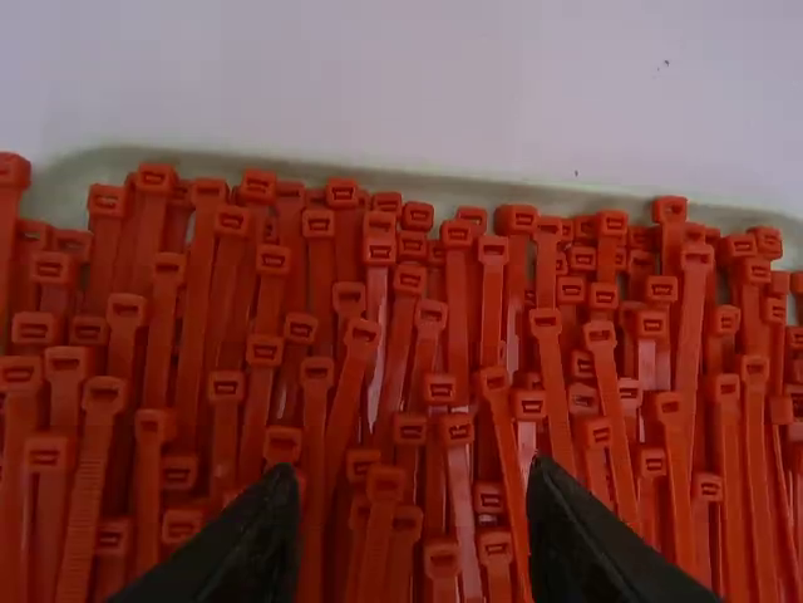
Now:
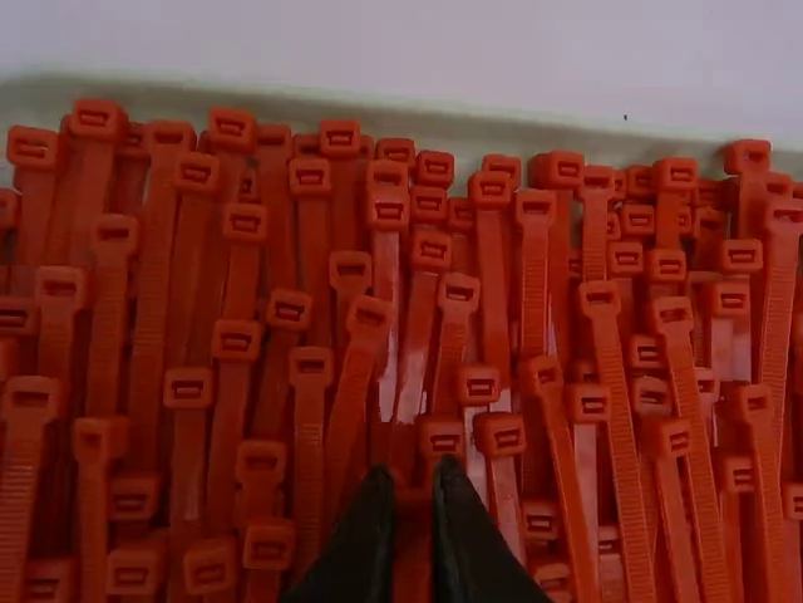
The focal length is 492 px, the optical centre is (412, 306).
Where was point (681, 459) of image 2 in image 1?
[607, 450]
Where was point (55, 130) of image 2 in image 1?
[122, 185]
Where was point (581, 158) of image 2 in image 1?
[535, 210]
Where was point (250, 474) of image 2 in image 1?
[274, 453]
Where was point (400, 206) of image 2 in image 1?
[389, 248]
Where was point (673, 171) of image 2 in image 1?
[608, 221]
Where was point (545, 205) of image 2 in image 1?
[500, 248]
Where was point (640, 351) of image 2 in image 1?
[579, 364]
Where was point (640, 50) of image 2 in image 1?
[589, 118]
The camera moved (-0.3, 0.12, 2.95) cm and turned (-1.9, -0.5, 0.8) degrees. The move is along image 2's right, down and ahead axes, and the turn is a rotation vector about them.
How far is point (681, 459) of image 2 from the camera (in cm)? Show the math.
In image 1: (607, 450)
Lens distortion: small
With the camera's turn undone = (607, 450) rotated by (1.9, 0.5, -0.8) degrees = (612, 430)
Parallax in x = 612 − 681 = -69 px
Pixels from centre = 612 − 412 = 200 px
Depth = (focal length × move right − pixels from centre × move ahead) ÷ parallax = (492 × (-0.3) − 200 × 2.95) ÷ (-69) = (-147.6 − 590) ÷ (-69) = -737.6 ÷ (-69) = 10.7 cm
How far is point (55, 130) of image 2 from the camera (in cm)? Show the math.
In image 1: (122, 185)
Lens distortion: small
With the camera's turn undone = (122, 185) rotated by (1.9, 0.5, -0.8) degrees = (124, 172)
Parallax in x = 124 − 55 = 69 px
Pixels from centre = 124 − 412 = -288 px
Depth = (focal length × move right − pixels from centre × move ahead) ÷ parallax = (492 × (-0.3) − (-288) × 2.95) ÷ 69 = (-147.6 − (-849.6)) ÷ 69 = 702 ÷ 69 = 10.2 cm
